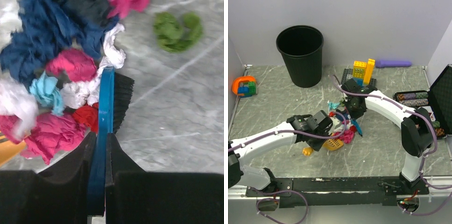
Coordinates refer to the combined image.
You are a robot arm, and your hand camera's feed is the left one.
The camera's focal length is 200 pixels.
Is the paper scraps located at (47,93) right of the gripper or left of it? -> left
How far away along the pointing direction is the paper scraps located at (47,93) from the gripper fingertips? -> 5.6 centimetres
